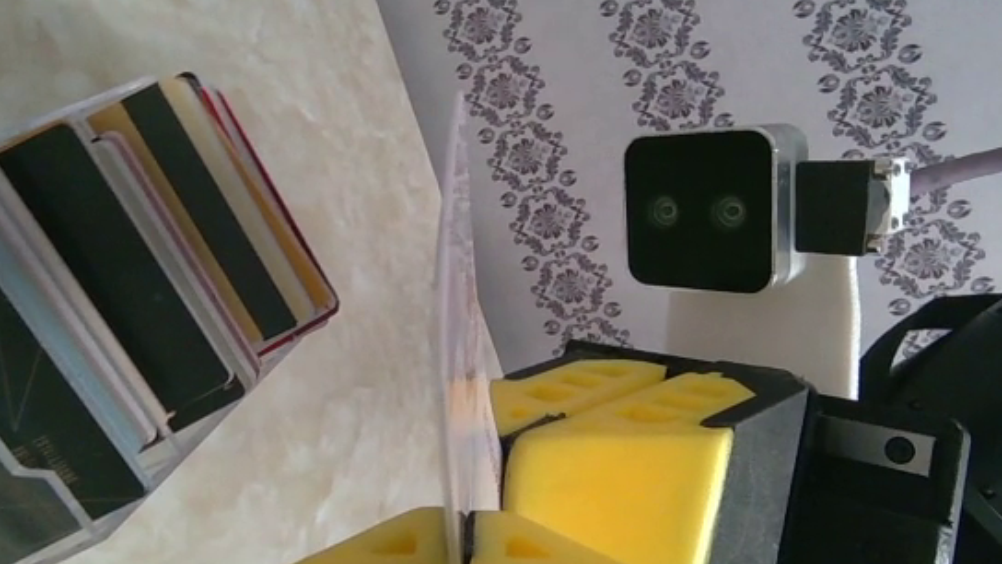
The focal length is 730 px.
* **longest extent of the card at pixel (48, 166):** 0.091 m
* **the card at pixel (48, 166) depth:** 0.192 m
